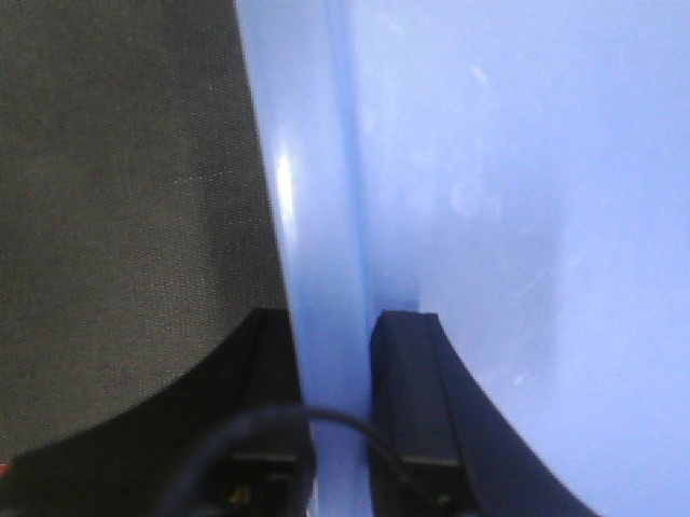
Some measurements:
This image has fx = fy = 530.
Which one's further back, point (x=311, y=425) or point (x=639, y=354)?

point (x=639, y=354)

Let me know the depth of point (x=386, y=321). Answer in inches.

4.2

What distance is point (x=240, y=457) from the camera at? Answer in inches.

2.8

